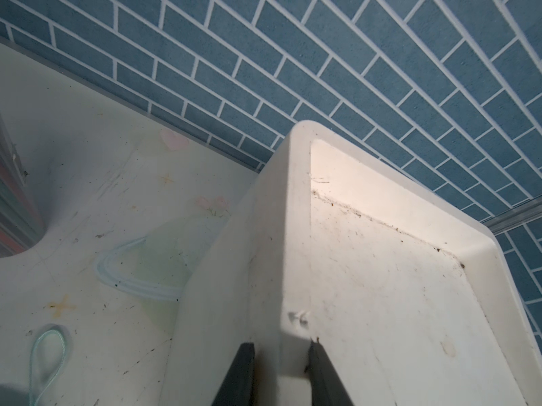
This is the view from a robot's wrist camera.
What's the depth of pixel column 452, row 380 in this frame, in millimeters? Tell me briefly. 144 millimeters or so.
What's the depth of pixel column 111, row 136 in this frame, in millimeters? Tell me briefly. 390 millimeters or so.
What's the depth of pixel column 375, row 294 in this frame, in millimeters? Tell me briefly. 150 millimeters or so.
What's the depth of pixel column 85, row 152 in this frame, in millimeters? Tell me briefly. 355 millimeters or so.
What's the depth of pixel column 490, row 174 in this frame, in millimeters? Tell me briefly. 499 millimeters or so.
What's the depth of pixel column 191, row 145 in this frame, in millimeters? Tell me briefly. 462 millimeters or so.
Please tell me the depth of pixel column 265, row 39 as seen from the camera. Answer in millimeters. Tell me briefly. 368 millimeters.
